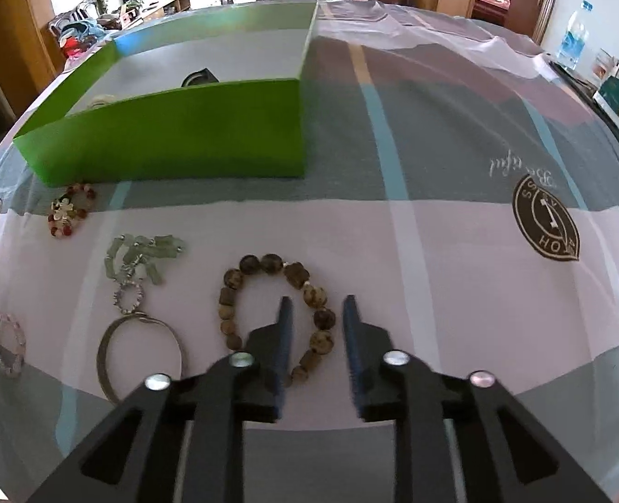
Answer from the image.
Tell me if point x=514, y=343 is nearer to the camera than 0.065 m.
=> no
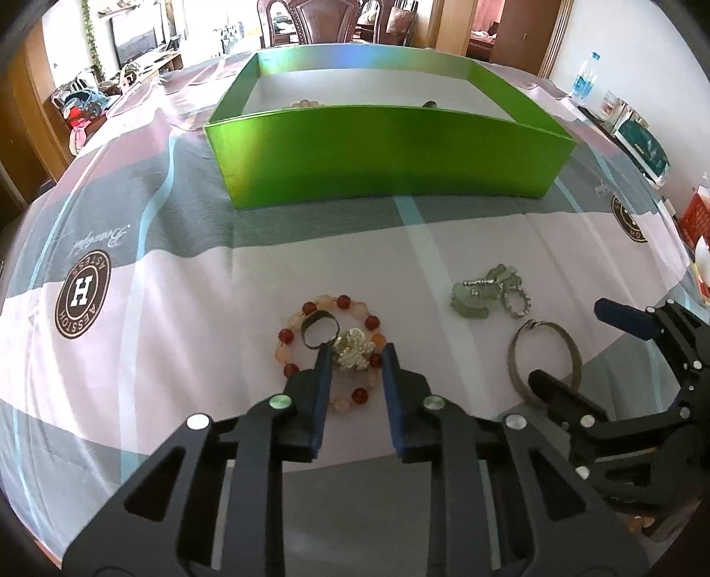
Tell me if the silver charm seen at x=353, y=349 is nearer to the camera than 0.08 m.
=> no
